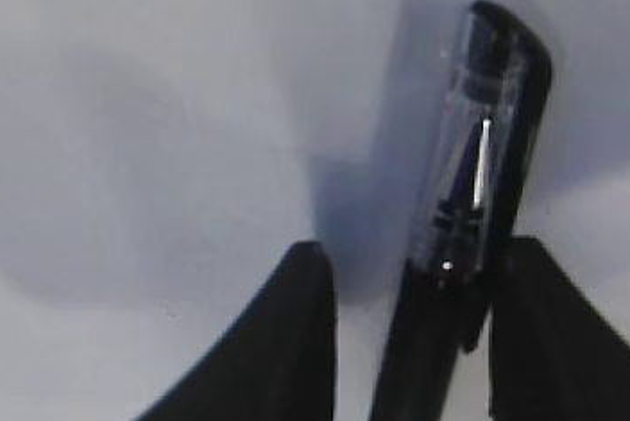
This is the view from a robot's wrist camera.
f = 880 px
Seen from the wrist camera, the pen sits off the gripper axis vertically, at 30 mm up.
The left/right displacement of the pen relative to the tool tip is 12 mm to the right.
